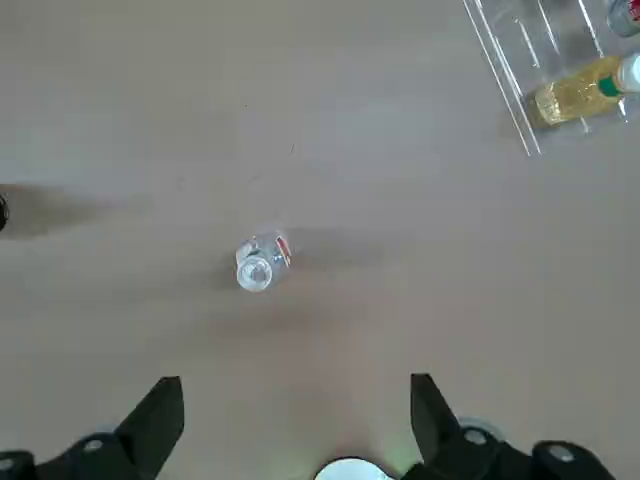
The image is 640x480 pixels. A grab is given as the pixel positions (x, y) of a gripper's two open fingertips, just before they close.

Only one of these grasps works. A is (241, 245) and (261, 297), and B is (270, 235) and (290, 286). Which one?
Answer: A

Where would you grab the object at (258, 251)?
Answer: [[247, 246], [261, 294]]

